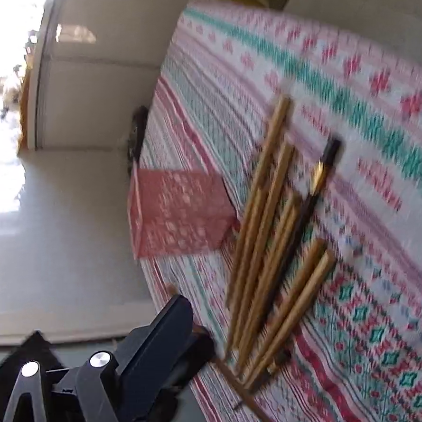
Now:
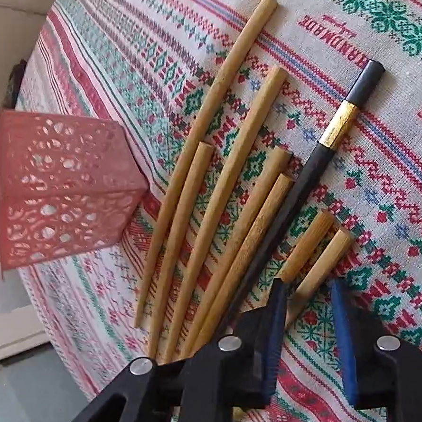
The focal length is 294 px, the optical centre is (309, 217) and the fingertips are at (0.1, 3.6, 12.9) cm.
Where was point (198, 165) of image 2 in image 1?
[258, 202]
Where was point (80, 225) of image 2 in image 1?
[193, 237]
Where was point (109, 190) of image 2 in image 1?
[211, 216]
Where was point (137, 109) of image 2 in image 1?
[229, 165]
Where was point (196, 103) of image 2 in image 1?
[256, 164]
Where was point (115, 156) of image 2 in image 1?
[215, 195]
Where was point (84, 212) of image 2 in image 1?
[195, 229]
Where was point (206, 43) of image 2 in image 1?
[258, 126]
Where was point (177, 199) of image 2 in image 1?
[248, 223]
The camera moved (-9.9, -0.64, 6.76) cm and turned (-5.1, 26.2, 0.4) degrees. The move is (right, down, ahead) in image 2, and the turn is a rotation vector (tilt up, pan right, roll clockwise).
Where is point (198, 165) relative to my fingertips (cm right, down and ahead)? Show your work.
In image 1: (258, 202)
Lens distortion: small
Without the rotation = (258, 202) rotated by (5.1, -26.2, -0.4) degrees = (93, 170)
Disparity in x = 93 − 198 = -105 px
Pixels from centre = 93 − 309 = -216 px
Depth = (focal length × move right − pixels from centre × move ahead) ÷ disparity = (294 × (-9.9) − (-216) × 6.76) ÷ (-105) = (-2910.6 − (-1460.16)) ÷ (-105) = -1450.44 ÷ (-105) = 13.8 cm
Right of the camera ≈ -5.5 cm
Down from the camera ≈ -2.6 cm
Offset = (right, down, depth) − fingertips = (-5.5, -2.6, 13.8) − (0.1, 3.6, 12.9) = (-5.6, -6.2, 0.9) cm
Would closing now pinch that exact spot? no
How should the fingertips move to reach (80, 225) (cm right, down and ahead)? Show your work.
In image 1: (193, 237)
Lens distortion: too large to triangulate
Depth ≈ 14.5 cm
Right of the camera ≈ -14.5 cm
Down from the camera ≈ 0.5 cm
Offset = (right, down, depth) − fingertips = (-14.5, 0.5, 14.5) − (0.1, 3.6, 12.9) = (-14.6, -3.1, 1.6) cm
Would closing now pinch that exact spot? no
